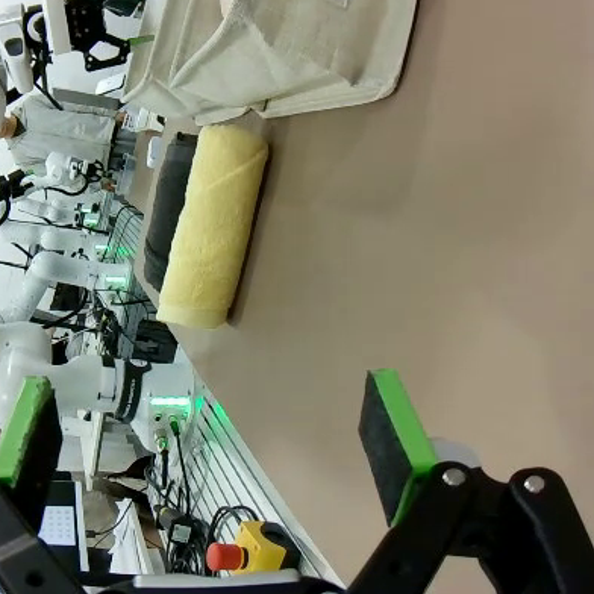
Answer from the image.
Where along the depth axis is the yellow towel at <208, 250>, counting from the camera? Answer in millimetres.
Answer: 560 millimetres
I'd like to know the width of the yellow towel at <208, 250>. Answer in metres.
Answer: 0.074 metres
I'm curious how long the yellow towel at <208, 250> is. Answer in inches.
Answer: 8.3 inches
